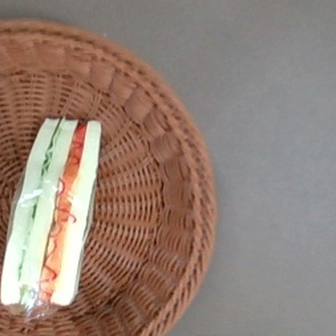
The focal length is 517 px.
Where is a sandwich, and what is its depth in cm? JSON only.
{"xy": [55, 218], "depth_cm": 35.6}
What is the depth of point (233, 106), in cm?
43.3
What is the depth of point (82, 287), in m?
0.46
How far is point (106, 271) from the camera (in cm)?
45.7
